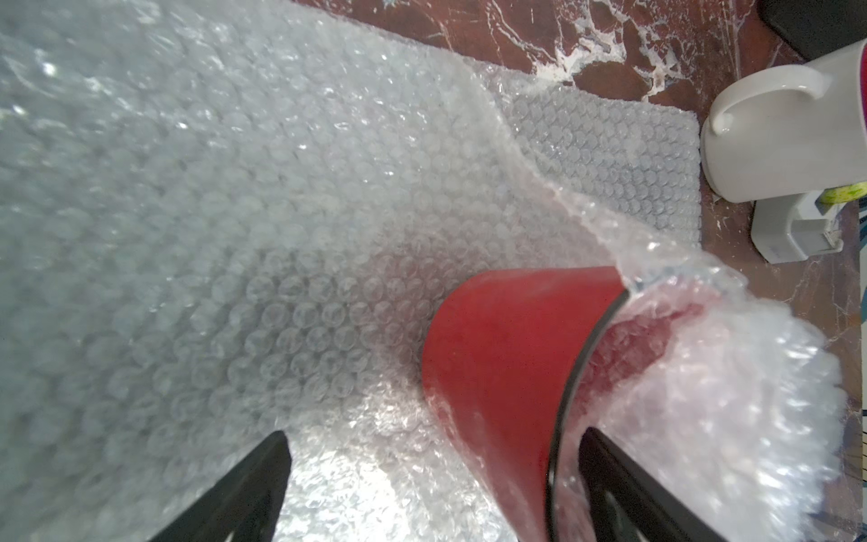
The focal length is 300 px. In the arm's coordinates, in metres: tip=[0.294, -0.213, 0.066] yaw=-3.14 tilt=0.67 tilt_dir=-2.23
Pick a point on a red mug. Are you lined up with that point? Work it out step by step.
Red mug: at (506, 352)
Going straight down, the gripper lands at: (385, 392)
Gap right in the picture ≈ 0.014 m
Gap up in the picture ≈ 0.027 m
Picture right, in the arm's axes = (cos(yaw), sin(yaw)) = (cos(-3.14), sin(-3.14)) = (-1.000, -0.002)
Picture up, in the arm's axes = (-sin(yaw), cos(yaw)) = (0.002, -1.000)
Move = gap right × picture right + gap up × picture up = 0.014 × (-1.000, -0.002) + 0.027 × (0.002, -1.000) = (-0.014, -0.027) m
New position = tip + move = (0.294, -0.213) + (-0.014, -0.027) = (0.280, -0.240) m
Length of the move = √((-0.014)² + (-0.027)²) = 0.030 m
Lined up (within 0.02 m)? 0.030 ≥ 0.02, so no
